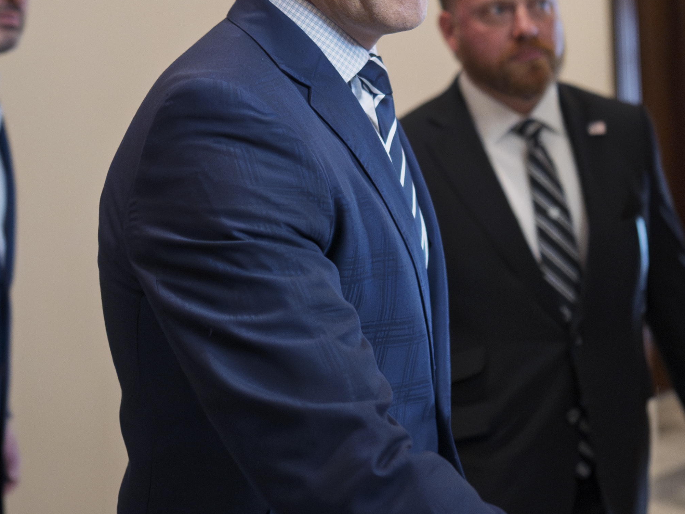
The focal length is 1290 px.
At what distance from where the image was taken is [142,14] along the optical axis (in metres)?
3.85

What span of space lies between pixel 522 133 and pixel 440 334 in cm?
124

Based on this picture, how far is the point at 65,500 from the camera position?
374cm

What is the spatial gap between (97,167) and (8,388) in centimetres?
86

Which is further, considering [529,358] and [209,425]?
[529,358]

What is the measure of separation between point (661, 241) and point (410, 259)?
135 centimetres

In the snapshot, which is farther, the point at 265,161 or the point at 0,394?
the point at 0,394

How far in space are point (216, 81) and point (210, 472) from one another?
420 mm

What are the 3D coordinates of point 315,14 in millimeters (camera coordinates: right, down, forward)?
(-33, -303, 1602)

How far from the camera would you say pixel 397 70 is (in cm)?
453

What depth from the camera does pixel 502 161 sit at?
2.80m

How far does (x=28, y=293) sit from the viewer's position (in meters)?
3.63

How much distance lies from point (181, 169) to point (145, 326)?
19 centimetres

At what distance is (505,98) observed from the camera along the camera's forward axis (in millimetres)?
2811

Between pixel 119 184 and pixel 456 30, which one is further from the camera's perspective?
pixel 456 30

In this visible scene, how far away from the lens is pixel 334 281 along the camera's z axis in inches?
53.3

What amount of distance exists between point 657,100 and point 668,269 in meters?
3.99

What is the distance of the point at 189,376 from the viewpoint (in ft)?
4.29

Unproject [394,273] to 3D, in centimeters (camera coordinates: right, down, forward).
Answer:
(6, 2, 150)

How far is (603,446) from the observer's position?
254 cm

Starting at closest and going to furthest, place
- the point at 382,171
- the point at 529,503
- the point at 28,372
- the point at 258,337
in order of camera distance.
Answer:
the point at 258,337, the point at 382,171, the point at 529,503, the point at 28,372

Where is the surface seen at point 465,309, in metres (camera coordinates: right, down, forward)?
(0.25, 0.10, 2.62)

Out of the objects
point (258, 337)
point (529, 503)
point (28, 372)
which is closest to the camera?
point (258, 337)
